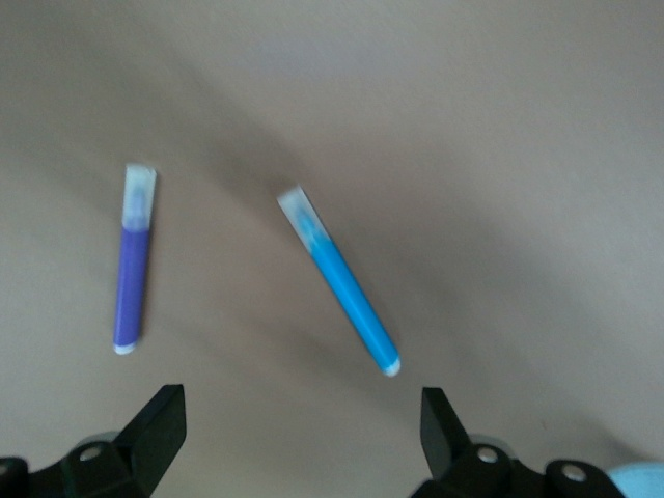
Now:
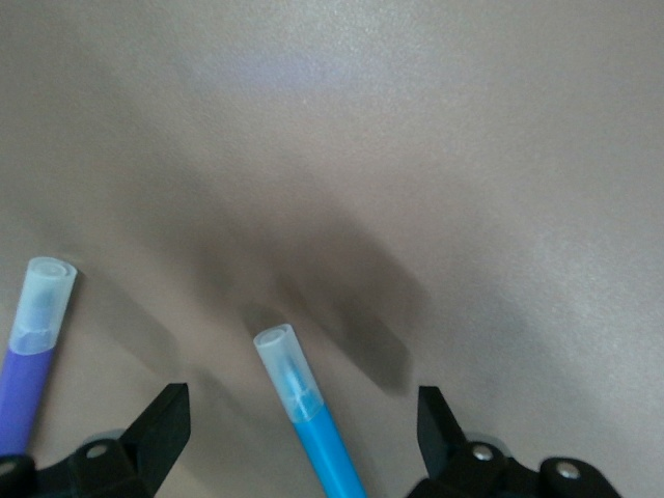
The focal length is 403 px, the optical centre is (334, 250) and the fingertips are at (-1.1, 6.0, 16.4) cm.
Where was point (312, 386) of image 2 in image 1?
[320, 228]
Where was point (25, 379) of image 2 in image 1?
[135, 250]
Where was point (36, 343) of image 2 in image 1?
[139, 224]
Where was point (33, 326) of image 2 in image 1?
[135, 211]
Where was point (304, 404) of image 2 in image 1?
[316, 239]
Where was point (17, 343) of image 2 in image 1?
[127, 224]
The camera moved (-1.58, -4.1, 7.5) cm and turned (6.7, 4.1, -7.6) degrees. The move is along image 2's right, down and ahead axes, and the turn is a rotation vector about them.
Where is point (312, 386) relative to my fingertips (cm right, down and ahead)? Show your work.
Match in image 1: (320, 228)
Lens distortion: small
Without the rotation = (320, 228) rotated by (-6.7, -4.1, 7.6) degrees = (291, 271)
Parallax in y = 271 - 386 = -115 px
Pixels from centre = 271 - 250 = 21 px
Depth = (focal length · move down - pixels from centre · move ahead) / parallax = (403 · (-4.1) - 21 · 7.5) / (-115) = (-1652.3 - 157.5) / (-115) = -1809.8 / (-115) = 15.7 cm
Right of the camera = (x - centre x) · depth / focal length = (312 - 334) · 15.7 / 403 = -0.9 cm
Down from the camera = (y - centre y) · depth / focal length = (386 - 250) · 15.7 / 403 = 5.3 cm
Offset = (right, down, depth) - fingertips = (-0.9, 5.3, 15.7) - (-1.1, 6.0, 16.4) = (0.2, -0.7, -0.7) cm
Between the fingers? yes
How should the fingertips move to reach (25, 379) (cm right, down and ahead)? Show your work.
Match in image 1: (135, 250)
Lens distortion: small
Without the rotation = (135, 250) rotated by (-6.7, -4.1, 7.6) degrees = (96, 269)
Parallax in y = 269 - 379 = -110 px
Pixels from centre = 269 - 250 = 19 px
Depth = (focal length · move down - pixels from centre · move ahead) / parallax = (403 · (-4.1) - 19 · 7.5) / (-110) = (-1652.3 - 142.5) / (-110) = -1794.8 / (-110) = 16.3 cm
Right of the camera ≈ -12.7 cm
Down from the camera ≈ 5.3 cm
Offset = (right, down, depth) - fingertips = (-12.7, 5.3, 16.3) - (-1.1, 6.0, 16.4) = (-11.6, -0.7, -0.1) cm
Between the fingers? no
